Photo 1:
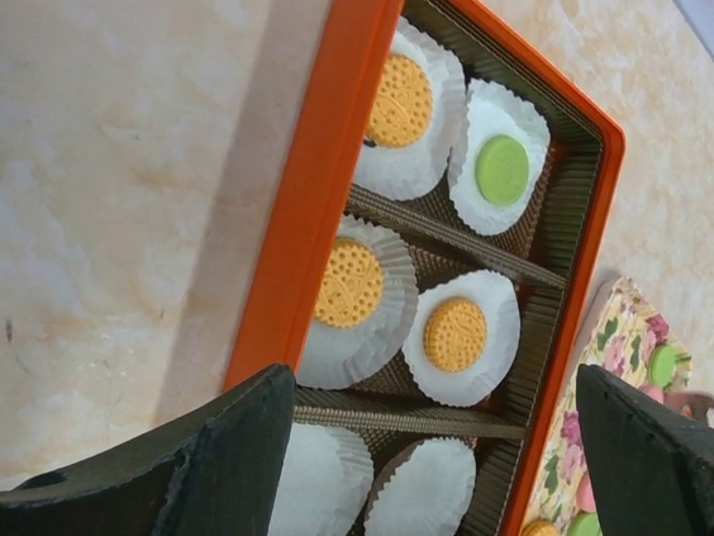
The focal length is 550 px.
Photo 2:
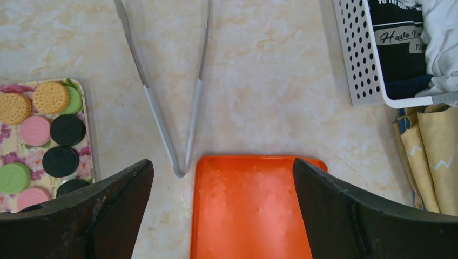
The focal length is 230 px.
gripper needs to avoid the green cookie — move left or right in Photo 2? Right
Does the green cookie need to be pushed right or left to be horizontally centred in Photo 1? Left
